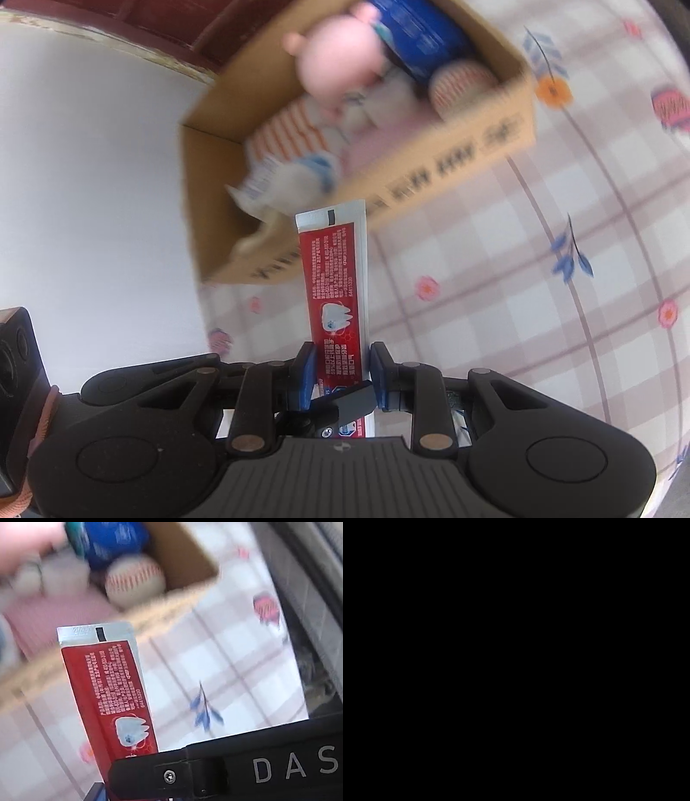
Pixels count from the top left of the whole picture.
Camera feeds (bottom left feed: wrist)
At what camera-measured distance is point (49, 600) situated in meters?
0.284

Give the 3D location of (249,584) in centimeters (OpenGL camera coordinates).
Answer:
(10.8, 10.8, -44.9)

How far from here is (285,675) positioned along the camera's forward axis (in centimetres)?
40.9

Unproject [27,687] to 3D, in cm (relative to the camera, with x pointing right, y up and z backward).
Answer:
(-10.9, -1.7, -23.6)

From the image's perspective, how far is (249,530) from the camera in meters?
0.519

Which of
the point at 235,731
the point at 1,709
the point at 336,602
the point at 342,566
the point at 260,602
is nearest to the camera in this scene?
the point at 1,709

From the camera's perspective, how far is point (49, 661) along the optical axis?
21.4cm

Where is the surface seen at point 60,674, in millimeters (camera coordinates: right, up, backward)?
(-91, -9, -265)

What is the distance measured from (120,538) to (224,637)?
170mm

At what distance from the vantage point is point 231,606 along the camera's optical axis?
0.418 meters

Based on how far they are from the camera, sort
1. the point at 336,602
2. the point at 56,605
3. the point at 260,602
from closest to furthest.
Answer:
the point at 56,605 → the point at 260,602 → the point at 336,602

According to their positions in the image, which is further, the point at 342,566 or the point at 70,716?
the point at 342,566

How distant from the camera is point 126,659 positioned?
0.509 feet

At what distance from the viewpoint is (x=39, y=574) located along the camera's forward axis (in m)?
0.278

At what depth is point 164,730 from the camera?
322mm

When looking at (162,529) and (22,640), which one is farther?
(162,529)

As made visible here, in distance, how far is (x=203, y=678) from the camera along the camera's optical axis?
361 mm

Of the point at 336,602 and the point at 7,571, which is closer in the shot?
the point at 7,571

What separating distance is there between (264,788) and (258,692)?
32.3 cm

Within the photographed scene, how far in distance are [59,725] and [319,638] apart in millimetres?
618

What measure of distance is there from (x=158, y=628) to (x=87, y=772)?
156mm

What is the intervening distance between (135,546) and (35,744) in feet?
0.660

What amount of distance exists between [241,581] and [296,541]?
0.303m
